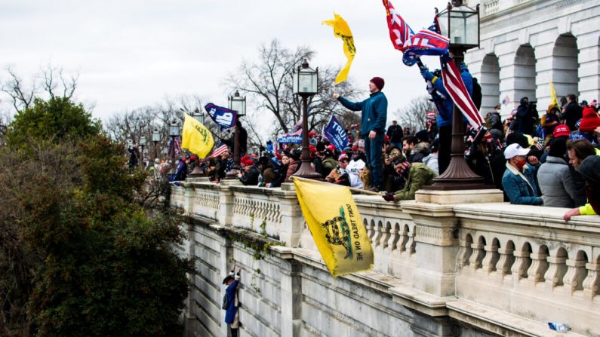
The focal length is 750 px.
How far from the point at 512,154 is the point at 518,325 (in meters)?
2.46

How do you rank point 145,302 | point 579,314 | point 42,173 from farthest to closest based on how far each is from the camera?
point 42,173, point 145,302, point 579,314

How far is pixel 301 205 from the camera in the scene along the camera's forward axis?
9.25 m

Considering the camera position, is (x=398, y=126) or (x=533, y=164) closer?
(x=533, y=164)

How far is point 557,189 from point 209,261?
15840mm

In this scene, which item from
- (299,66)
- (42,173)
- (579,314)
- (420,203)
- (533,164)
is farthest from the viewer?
(42,173)

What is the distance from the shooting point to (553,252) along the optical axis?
6.62m

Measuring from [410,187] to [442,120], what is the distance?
1193 millimetres

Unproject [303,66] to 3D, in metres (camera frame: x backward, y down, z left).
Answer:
(-14.22, -1.93, -0.06)

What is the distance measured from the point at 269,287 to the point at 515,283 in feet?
29.2

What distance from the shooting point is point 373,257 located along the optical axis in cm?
962

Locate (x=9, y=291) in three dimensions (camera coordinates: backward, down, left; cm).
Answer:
(-2547, 417, 986)

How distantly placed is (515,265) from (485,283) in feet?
1.83

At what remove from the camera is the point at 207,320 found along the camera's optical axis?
2278cm

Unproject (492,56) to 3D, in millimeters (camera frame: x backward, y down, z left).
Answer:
(-29188, -4372, -7482)

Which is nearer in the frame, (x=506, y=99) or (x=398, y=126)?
(x=398, y=126)

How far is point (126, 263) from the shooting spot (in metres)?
22.7

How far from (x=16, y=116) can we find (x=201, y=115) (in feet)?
67.6

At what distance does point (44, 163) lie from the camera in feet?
102

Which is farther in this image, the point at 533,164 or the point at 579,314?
the point at 533,164

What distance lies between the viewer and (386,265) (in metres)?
9.97

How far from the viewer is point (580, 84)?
24125mm

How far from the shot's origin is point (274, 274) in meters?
15.0
